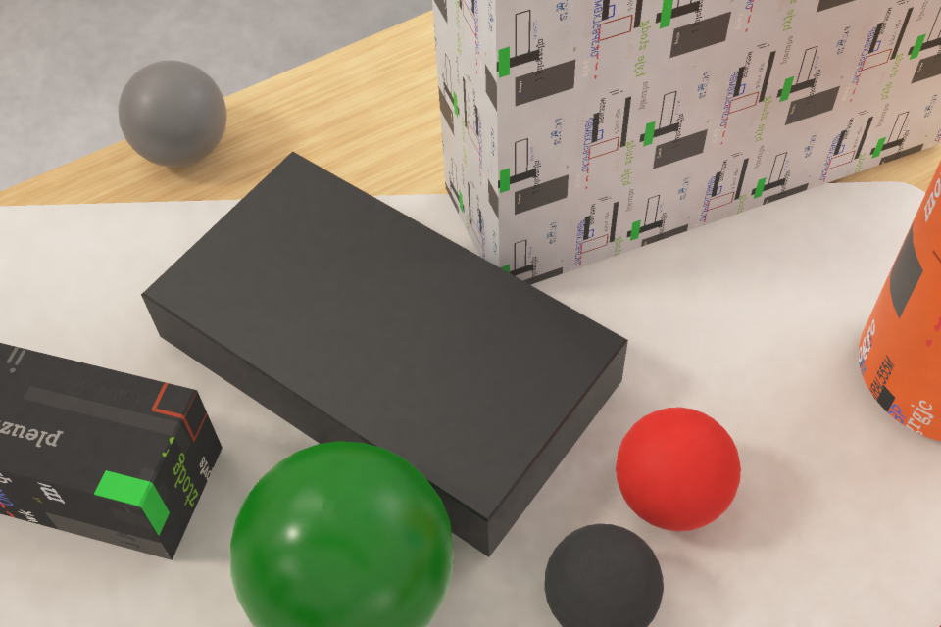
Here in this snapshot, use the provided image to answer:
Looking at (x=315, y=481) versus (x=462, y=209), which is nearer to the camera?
(x=315, y=481)

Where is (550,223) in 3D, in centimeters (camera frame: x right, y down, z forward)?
(2.9, -3.2, 41.8)

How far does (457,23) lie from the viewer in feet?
1.218

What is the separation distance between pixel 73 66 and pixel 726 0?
1.187m

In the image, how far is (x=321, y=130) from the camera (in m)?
0.496

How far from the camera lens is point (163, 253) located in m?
0.460

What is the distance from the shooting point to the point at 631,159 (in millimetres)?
406

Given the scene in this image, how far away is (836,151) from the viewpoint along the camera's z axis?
453mm

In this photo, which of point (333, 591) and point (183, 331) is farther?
point (183, 331)

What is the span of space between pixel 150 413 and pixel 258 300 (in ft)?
0.196

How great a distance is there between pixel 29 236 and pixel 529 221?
0.668ft

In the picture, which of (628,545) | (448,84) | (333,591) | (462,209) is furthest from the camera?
(462,209)

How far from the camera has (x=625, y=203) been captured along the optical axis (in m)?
0.426

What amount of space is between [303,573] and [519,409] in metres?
0.097

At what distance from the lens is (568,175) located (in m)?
0.400

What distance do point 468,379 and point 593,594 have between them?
8.5 cm

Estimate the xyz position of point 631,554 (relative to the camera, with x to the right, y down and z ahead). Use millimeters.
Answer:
(48, 72, 347)

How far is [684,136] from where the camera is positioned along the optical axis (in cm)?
40.8

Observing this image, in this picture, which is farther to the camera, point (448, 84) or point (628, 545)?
point (448, 84)

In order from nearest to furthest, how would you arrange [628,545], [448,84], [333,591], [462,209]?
1. [333,591]
2. [628,545]
3. [448,84]
4. [462,209]

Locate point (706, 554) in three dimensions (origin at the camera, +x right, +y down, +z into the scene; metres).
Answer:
(0.077, 0.079, 0.383)

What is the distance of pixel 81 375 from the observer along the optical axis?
38.0 centimetres

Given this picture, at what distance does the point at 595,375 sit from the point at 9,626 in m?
0.206
